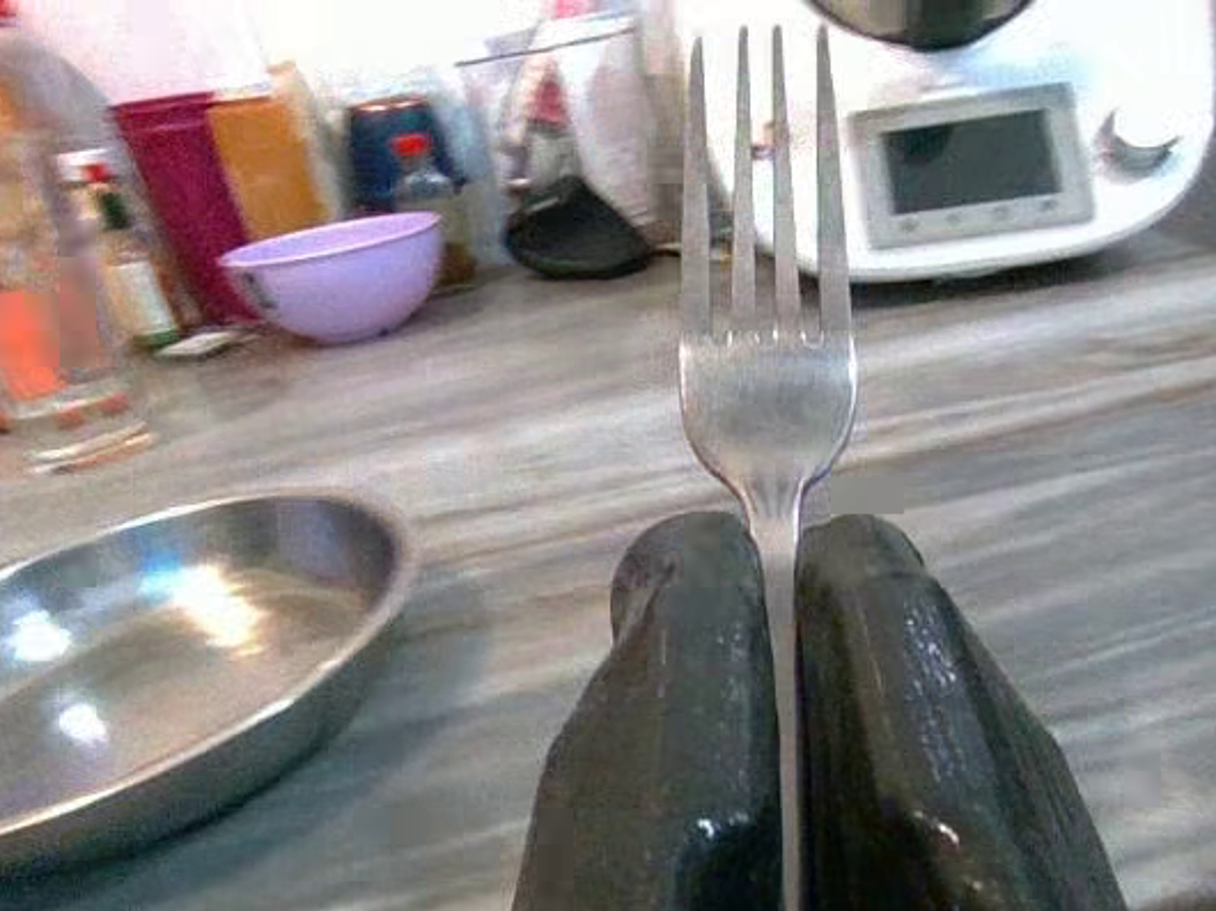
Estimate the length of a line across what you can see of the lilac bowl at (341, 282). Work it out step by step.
True size ≈ 11.9 cm
Endpoints: (249, 301), (438, 263)
Apparent size = √((438 - 249)² + (301 - 263)²) = 193 px
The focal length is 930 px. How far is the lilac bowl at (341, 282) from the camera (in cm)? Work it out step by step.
Depth = focal length × true size / apparent size = 930 × 11.9 / 193 = 57.3 cm
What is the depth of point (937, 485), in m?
0.305
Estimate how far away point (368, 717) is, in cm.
23.7
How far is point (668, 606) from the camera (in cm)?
7.7
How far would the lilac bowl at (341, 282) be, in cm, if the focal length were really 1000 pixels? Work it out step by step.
Depth = focal length × true size / apparent size = 1000 × 11.9 / 193 = 61.7 cm
